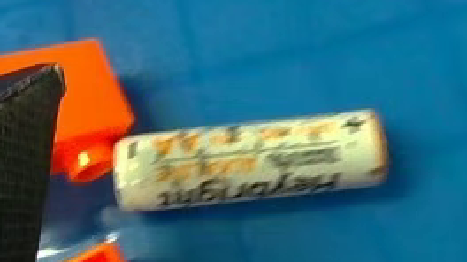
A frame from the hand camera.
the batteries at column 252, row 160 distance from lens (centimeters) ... 13.0
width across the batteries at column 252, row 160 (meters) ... 0.014
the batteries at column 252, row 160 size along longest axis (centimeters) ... 5.1
